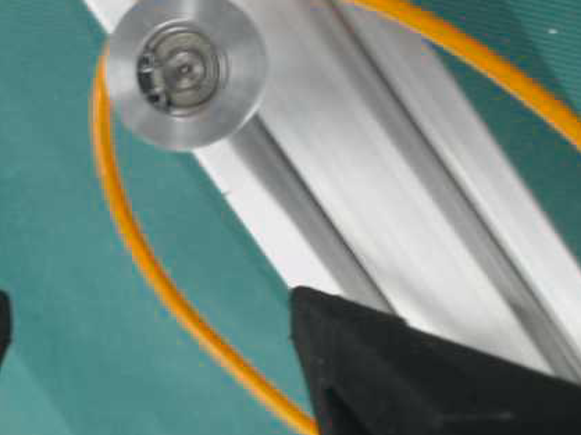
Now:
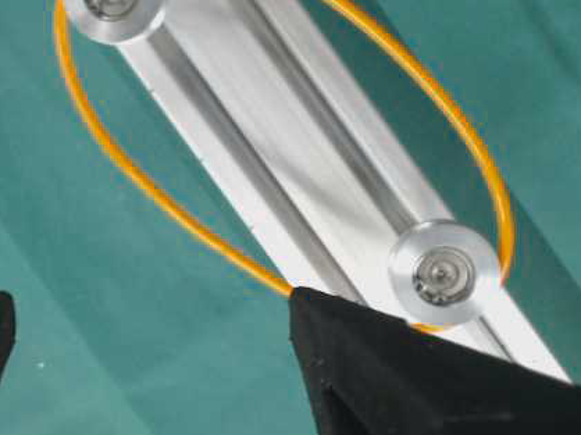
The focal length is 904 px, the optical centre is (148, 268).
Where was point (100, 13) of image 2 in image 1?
[164, 105]
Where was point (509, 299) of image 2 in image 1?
out of view
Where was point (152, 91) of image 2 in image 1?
[227, 194]
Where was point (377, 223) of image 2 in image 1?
hidden
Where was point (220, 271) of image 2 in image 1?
hidden
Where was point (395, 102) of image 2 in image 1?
[567, 208]
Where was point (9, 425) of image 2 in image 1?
out of view
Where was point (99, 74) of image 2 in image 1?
[147, 153]
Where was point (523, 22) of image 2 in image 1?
out of view
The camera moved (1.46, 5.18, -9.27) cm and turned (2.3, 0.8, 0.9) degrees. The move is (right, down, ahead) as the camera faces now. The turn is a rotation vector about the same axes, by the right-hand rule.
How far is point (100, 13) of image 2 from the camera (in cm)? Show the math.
Same point in image 1: (164, 105)
Lens distortion: small
Corrected for the turn = (164, 105) rotated by (-2.3, -0.8, -0.9) degrees = (149, 142)
Disparity in y = 142 − 13 = 129 px
Pixels from centre = 142 − 268 = -126 px
Depth = (focal length × move down − pixels from centre × move ahead) ÷ disparity = (904 × 5.18 − (-126) × (-9.27)) ÷ 129 = (4682.72 − 1168.02) ÷ 129 = 3514.7 ÷ 129 = 27.2 cm
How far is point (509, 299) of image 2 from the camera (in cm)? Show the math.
Same point in image 1: out of view, so can't triangulate
Estimated depth ≈ 30.6 cm
